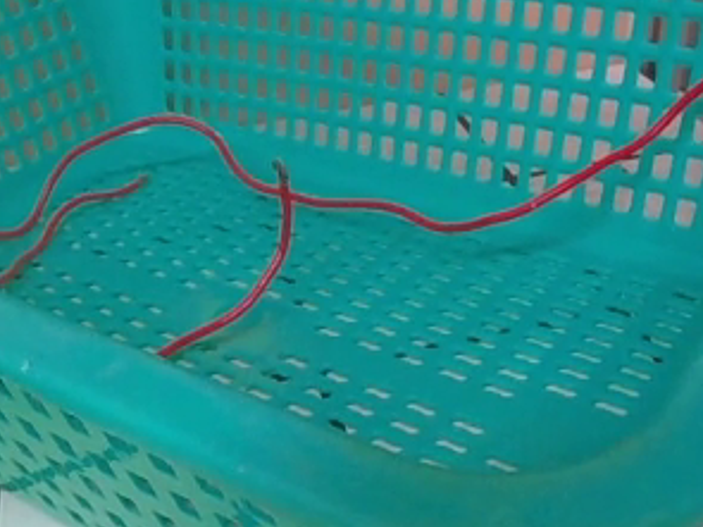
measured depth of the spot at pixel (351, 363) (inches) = 12
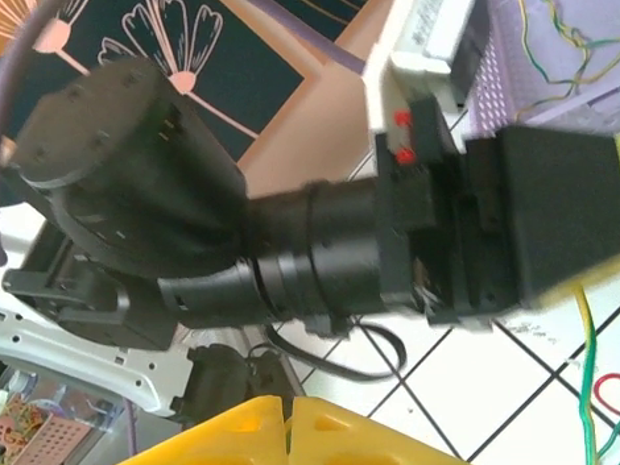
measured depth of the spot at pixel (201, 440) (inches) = 3
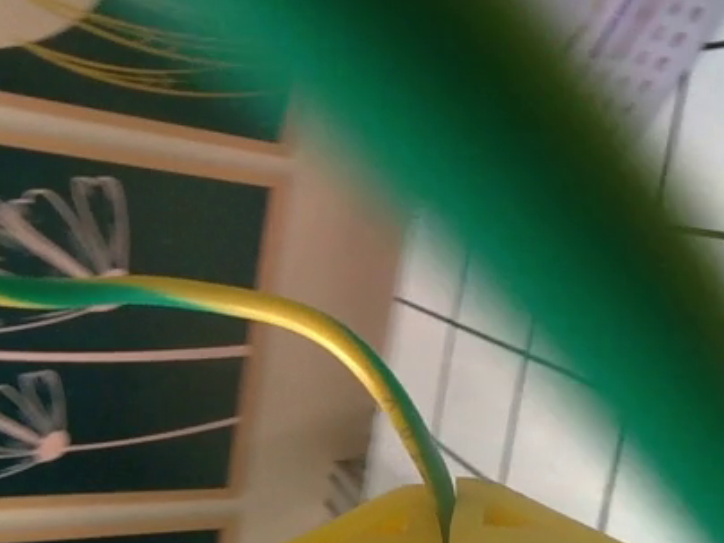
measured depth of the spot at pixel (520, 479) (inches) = 19
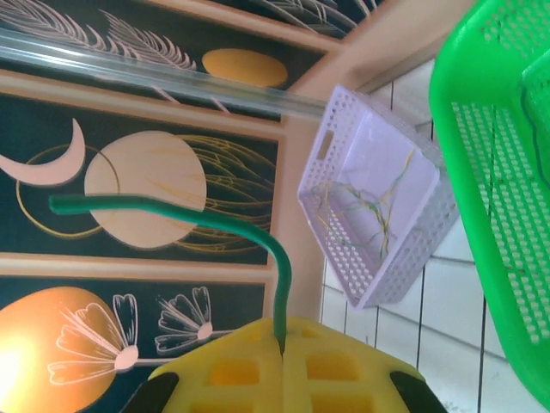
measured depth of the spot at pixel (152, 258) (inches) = 29
